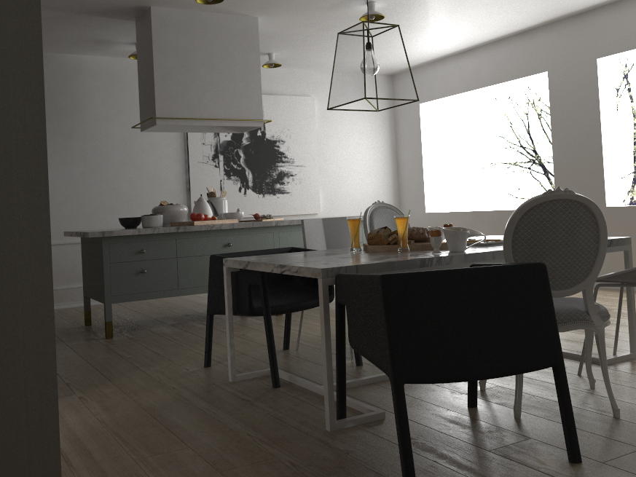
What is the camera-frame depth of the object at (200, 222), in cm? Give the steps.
Opposite edges: (170, 224), (239, 221)
Actual size parallel to the image plane ≈ 50.6 cm
Apparent size = sqrt((239 - 170)^2 + (224 - 221)^2) = 69 px
Focal length ≈ 650 px
Distance from the camera = focal length * actual size / apparent size = 650 * 50.6 / 69 = 476.7 cm
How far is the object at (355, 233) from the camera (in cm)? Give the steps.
Opposite edges: (354, 216), (358, 252)
Actual size parallel to the image plane ≈ 17.3 cm
Apparent size = sqrt((358 - 354)^2 + (252 - 216)^2) = 36 px
Distance from the camera = focal length * actual size / apparent size = 650 * 17.3 / 36 = 312.4 cm
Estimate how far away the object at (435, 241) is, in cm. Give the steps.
Opposite edges: (435, 227), (437, 253)
Actual size parallel to the image plane ≈ 11.1 cm
Apparent size = sqrt((437 - 435)^2 + (253 - 227)^2) = 26 px
Distance from the camera = focal length * actual size / apparent size = 650 * 11.1 / 26 = 277.5 cm
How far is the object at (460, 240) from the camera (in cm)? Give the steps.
Opposite edges: (443, 233), (484, 235)
Actual size parallel to the image plane ≈ 17.6 cm
Apparent size = sqrt((484 - 443)^2 + (235 - 233)^2) = 41 px
Distance from the camera = focal length * actual size / apparent size = 650 * 17.6 / 41 = 279.0 cm
